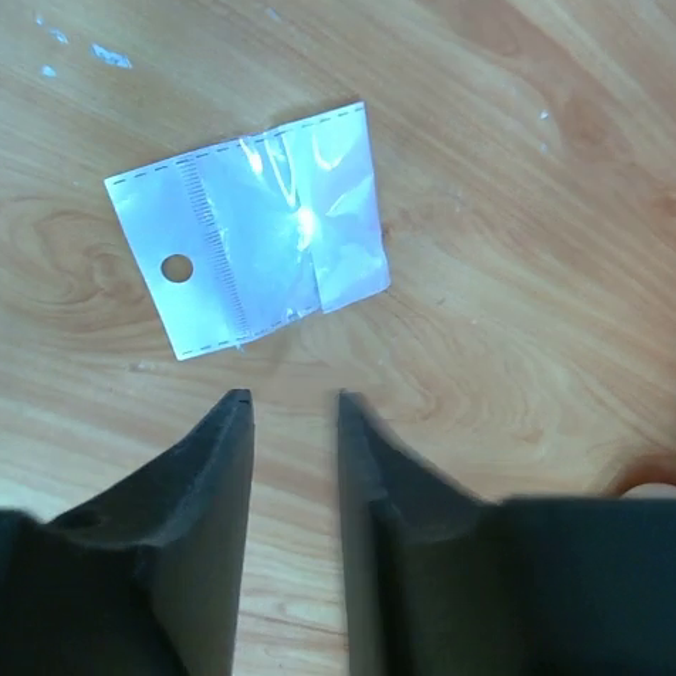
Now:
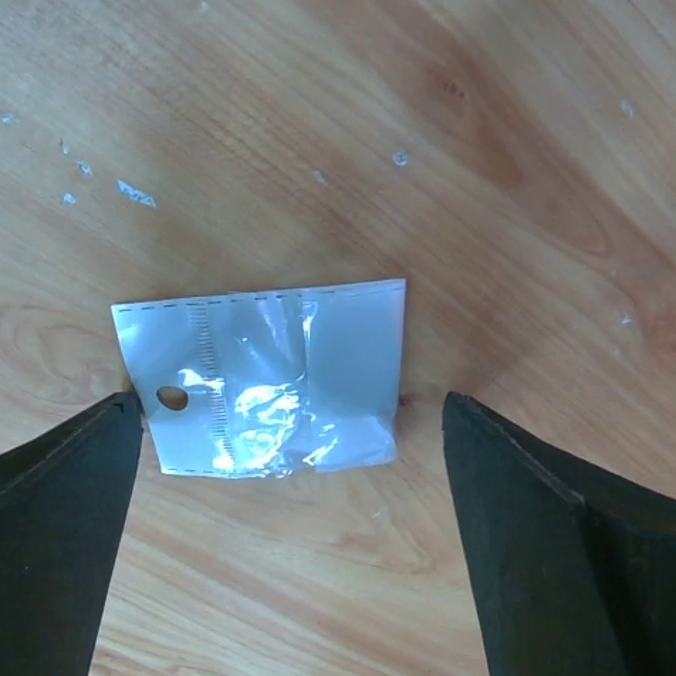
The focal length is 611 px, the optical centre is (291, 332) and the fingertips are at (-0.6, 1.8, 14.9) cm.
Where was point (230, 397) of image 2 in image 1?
[234, 256]
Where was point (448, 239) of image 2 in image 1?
[390, 59]
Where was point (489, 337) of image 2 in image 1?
[439, 151]
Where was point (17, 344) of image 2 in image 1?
[15, 243]
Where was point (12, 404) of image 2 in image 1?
[15, 315]
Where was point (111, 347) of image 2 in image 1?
[109, 228]
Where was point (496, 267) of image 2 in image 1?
[433, 80]
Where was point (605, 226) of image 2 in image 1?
[511, 27]
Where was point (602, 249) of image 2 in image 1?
[512, 49]
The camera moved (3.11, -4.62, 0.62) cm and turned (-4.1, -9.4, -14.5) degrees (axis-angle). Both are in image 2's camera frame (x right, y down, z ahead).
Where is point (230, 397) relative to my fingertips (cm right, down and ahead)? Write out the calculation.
In image 1: (234, 256)
Lens distortion: small
Without the rotation = (234, 256) rotated by (4.1, 9.4, 14.5) degrees = (360, 212)
Parallax in y = 212 - 397 = -185 px
Pixels from centre = 212 - 332 = -120 px
Depth = (focal length * move down - pixels from centre * move ahead) / parallax = (611 * (-4.62) - (-120) * 0.62) / (-185) = (-2822.82 - (-74.4)) / (-185) = -2748.42 / (-185) = 14.9 cm
Right of the camera = (x - centre x) * depth / focal length = (230 - 291) * 14.9 / 611 = -1.5 cm
Down from the camera = (y - centre y) * depth / focal length = (397 - 332) * 14.9 / 611 = 1.6 cm
From the fingertips = (right, down, depth) - fingertips = (-1.5, 1.6, 14.9) - (-0.6, 1.8, 14.9) = (-0.9, -0.2, 0.0) cm
If I closed now, would that point be between the fingertips? yes
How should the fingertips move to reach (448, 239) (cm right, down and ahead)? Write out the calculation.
In image 1: (390, 59)
Lens distortion: small
Without the rotation = (390, 59) rotated by (4.1, 9.4, 14.5) degrees = (580, 39)
Parallax in y = 39 - 239 = -200 px
Pixels from centre = 39 - 332 = -293 px
Depth = (focal length * move down - pixels from centre * move ahead) / parallax = (611 * (-4.62) - (-293) * 0.62) / (-200) = (-2822.82 - (-181.66)) / (-200) = -2641.16 / (-200) = 13.2 cm
Right of the camera = (x - centre x) * depth / focal length = (448 - 291) * 13.2 / 611 = 3.4 cm
Down from the camera = (y - centre y) * depth / focal length = (239 - 332) * 13.2 / 611 = -2.0 cm
From the fingertips = (right, down, depth) - fingertips = (3.4, -2.0, 13.2) - (-0.6, 1.8, 14.9) = (4.0, -3.8, -1.7) cm
If I closed now, would that point be between the fingertips? no
